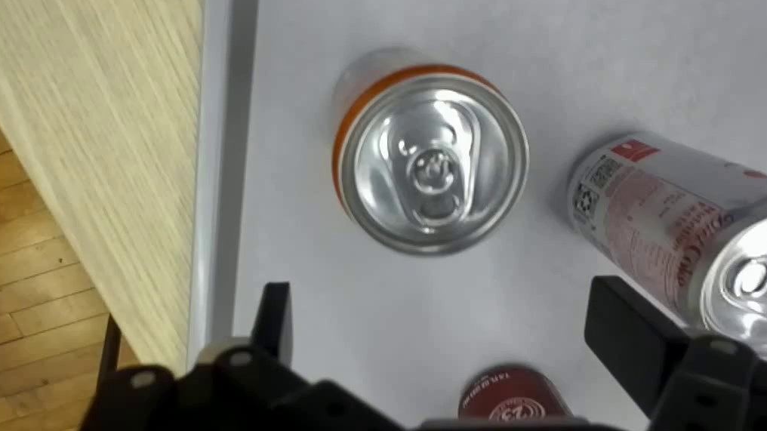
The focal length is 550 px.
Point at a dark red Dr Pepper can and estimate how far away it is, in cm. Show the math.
Pixel: (512, 396)
Edge pixels: (461, 395), (556, 389)
Apparent span = sqrt((556 - 461)**2 + (395 - 389)**2) = 95 px
Physical span ~ 4.8 cm
Distance from the camera = focal length * physical span / apparent span = 550 * 4.8 / 95 = 27.8 cm
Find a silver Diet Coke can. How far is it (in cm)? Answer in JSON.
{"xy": [671, 215], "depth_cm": 18.9}
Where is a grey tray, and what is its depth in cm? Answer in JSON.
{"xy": [339, 298], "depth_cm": 28.7}
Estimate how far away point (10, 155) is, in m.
1.00
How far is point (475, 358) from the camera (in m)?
0.30
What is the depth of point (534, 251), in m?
0.28
